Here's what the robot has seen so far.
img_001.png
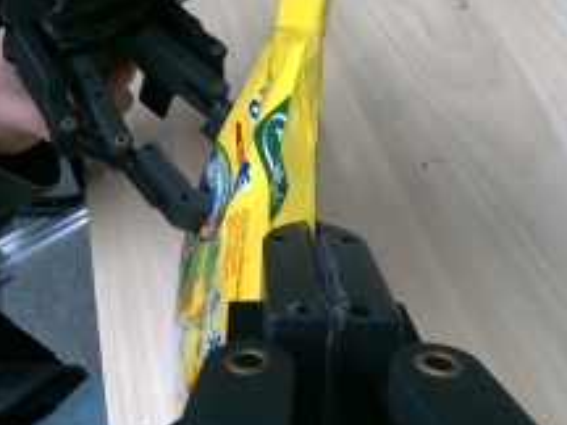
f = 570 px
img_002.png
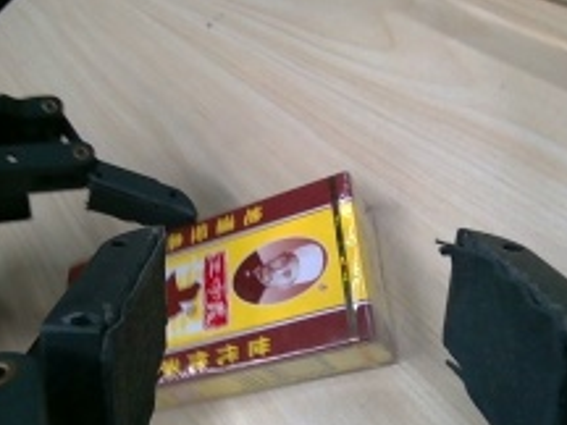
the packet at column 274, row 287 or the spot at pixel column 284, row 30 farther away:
The spot at pixel column 284, row 30
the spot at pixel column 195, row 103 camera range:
282 mm
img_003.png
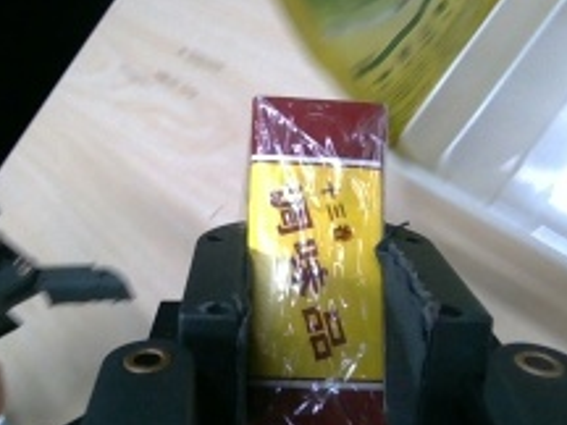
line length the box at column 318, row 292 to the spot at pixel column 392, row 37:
133 mm
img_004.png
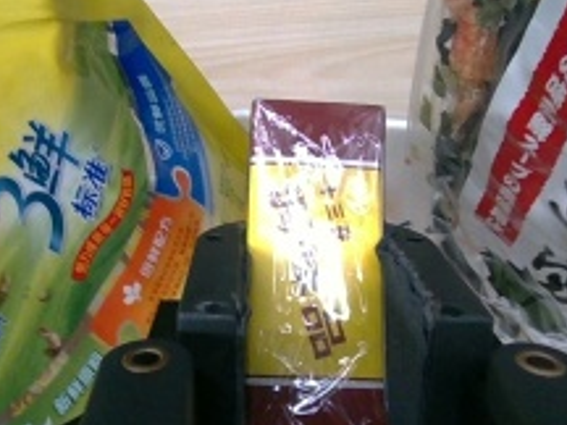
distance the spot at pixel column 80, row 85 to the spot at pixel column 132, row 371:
87 mm
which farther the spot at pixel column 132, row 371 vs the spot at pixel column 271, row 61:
The spot at pixel column 271, row 61
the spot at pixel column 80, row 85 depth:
134 mm
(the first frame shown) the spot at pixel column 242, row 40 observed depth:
386 mm
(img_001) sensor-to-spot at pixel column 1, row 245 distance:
1435 mm
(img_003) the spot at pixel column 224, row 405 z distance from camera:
77 mm
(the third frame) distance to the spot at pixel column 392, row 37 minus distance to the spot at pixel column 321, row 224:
99 mm
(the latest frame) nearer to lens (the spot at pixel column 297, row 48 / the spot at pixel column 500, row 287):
The spot at pixel column 500, row 287
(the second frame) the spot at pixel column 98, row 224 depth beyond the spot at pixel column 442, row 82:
50 mm
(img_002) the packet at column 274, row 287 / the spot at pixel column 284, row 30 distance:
150 mm
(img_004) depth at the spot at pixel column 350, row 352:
101 mm
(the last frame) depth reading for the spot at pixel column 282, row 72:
332 mm
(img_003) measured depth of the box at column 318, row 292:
102 mm
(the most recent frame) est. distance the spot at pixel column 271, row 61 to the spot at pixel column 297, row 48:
17 mm
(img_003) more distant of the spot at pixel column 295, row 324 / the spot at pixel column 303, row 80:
The spot at pixel column 303, row 80
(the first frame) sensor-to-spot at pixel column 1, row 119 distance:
302 mm
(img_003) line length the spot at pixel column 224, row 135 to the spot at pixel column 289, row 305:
284 mm
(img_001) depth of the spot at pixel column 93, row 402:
403 mm
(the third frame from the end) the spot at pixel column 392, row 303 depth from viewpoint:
185 mm
